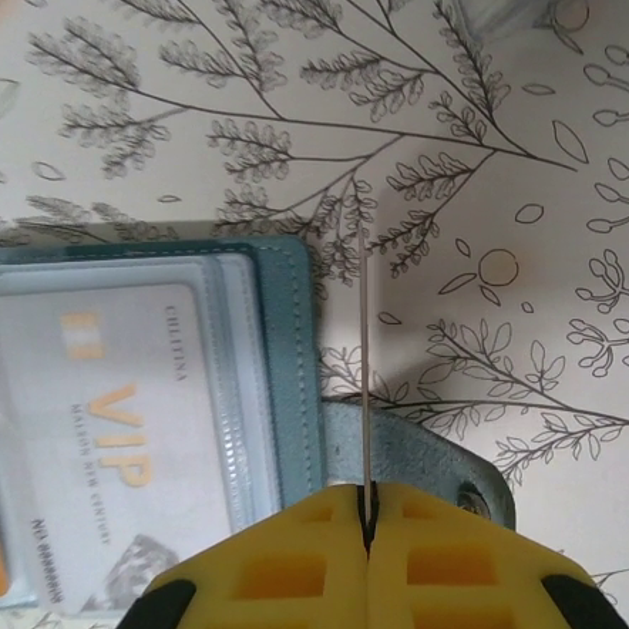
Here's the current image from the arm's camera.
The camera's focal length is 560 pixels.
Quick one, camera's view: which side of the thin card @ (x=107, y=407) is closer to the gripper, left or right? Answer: right
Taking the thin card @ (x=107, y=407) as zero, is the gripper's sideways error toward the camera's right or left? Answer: right
